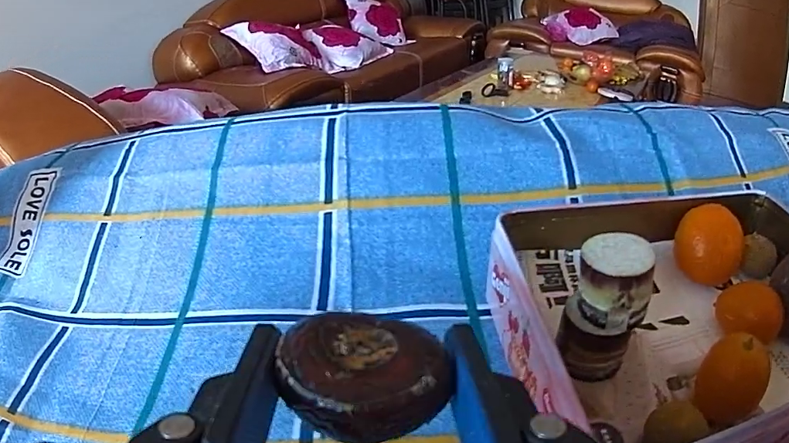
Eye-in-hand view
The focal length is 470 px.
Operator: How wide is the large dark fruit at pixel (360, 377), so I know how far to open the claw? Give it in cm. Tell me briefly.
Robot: 4.0 centimetres, roughly.
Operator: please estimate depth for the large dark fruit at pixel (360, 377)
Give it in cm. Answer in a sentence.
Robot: I'd say 9.8 centimetres.
